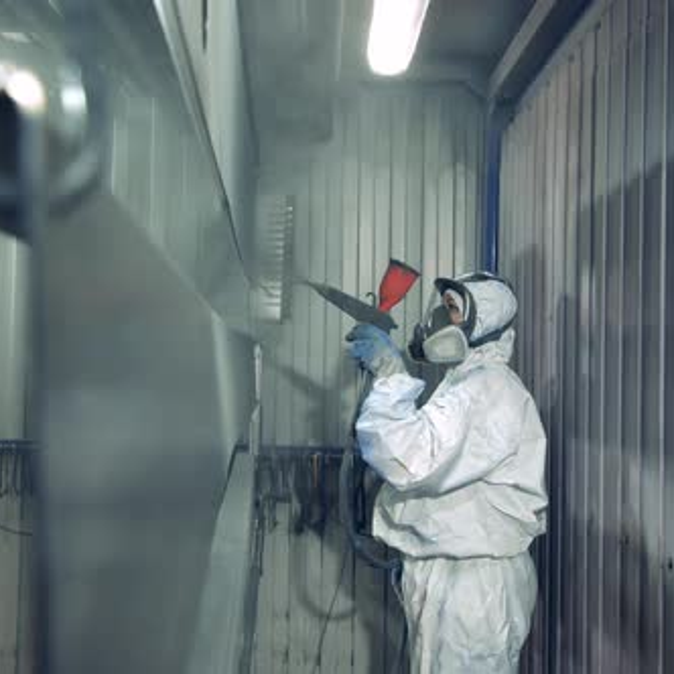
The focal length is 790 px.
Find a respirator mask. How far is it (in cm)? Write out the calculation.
Pixel: (443, 325)
Edge pixels: (429, 362), (482, 273)
Span in the image = √((482 - 429)² + (362 - 273)²) = 104 px
Actual span ≈ 29.5 cm
Depth = focal length · actual span / span in the image = 790 · 29.5 / 104 = 224.1 cm
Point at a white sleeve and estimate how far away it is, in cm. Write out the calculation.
Pixel: (425, 435)
Edge pixels: (360, 415), (500, 461)
Span in the image = √((500 - 360)² + (461 - 415)²) = 147 px
Actual span ≈ 38.5 cm
Depth = focal length · actual span / span in the image = 790 · 38.5 / 147 = 206.9 cm
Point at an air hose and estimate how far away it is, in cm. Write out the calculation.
Pixel: (352, 494)
Edge pixels: (362, 372), (366, 563)
Span in the image = √((366 - 362)² + (563 - 372)²) = 191 px
Actual span ≈ 59.5 cm
Depth = focal length · actual span / span in the image = 790 · 59.5 / 191 = 246.1 cm
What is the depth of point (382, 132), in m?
2.823
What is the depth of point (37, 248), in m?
0.555
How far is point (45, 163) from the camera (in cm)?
54.6
